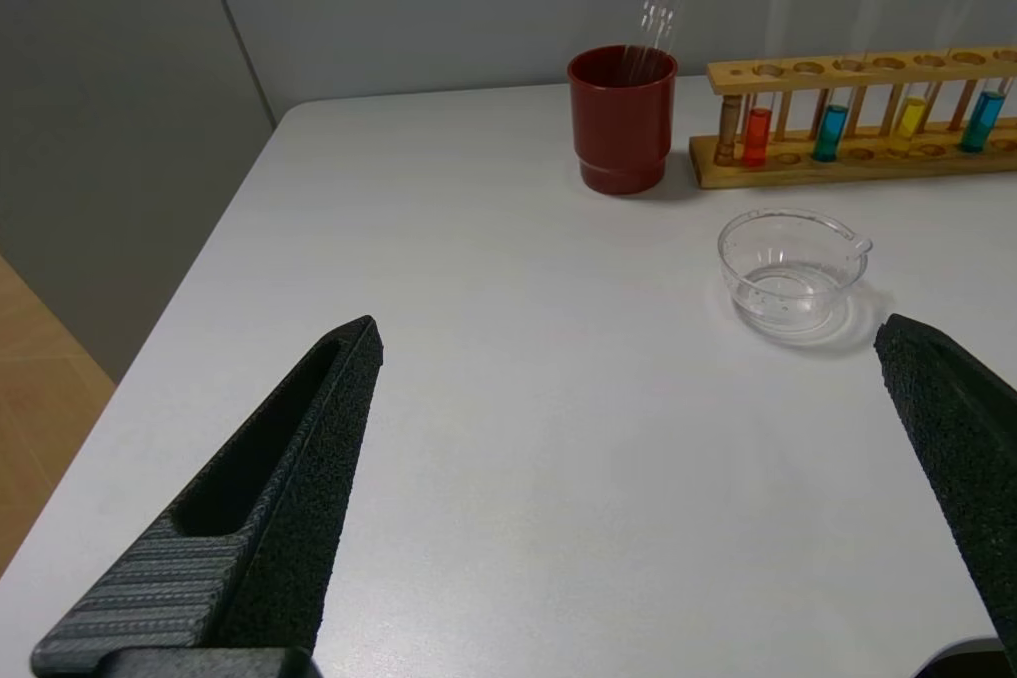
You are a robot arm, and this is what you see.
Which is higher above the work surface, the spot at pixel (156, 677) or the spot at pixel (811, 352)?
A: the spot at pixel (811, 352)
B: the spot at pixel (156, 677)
B: the spot at pixel (156, 677)

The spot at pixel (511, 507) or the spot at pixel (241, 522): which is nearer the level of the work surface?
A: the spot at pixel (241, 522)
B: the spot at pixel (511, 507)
B: the spot at pixel (511, 507)

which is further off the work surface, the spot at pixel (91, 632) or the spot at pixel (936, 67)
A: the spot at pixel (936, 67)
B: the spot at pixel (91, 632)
B: the spot at pixel (91, 632)

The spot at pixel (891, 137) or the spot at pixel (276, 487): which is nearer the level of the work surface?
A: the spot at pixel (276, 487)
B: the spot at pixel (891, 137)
B: the spot at pixel (891, 137)

